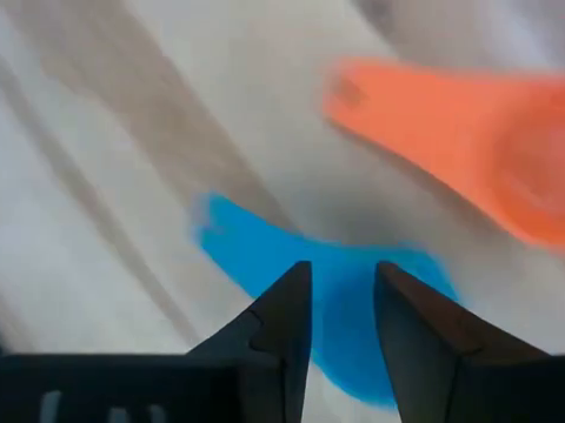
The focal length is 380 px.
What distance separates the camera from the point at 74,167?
0.237 meters

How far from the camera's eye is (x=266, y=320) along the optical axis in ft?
0.234

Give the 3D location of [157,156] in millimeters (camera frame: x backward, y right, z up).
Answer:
(-215, -68, 30)

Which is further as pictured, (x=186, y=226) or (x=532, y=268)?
(x=186, y=226)

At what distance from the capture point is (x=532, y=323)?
162mm

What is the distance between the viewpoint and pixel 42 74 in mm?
233

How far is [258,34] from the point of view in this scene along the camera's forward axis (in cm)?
18.5

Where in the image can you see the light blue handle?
(240, 240)

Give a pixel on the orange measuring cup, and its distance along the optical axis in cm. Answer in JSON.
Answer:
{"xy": [564, 159], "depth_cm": 14.5}

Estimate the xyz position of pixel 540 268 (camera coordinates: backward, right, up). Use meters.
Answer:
(-0.157, 0.111, -0.025)

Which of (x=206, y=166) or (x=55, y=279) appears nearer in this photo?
(x=206, y=166)

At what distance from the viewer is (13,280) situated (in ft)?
0.890

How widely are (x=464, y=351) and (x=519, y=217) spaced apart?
0.105 metres

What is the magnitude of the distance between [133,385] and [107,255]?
223 mm

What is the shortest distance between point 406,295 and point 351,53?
126 millimetres

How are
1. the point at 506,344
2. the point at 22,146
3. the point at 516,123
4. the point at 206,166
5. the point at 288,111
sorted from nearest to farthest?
the point at 506,344 → the point at 516,123 → the point at 288,111 → the point at 206,166 → the point at 22,146

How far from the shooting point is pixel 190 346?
0.229m

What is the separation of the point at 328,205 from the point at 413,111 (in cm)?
6.0

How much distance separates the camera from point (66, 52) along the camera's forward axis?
22.5 cm
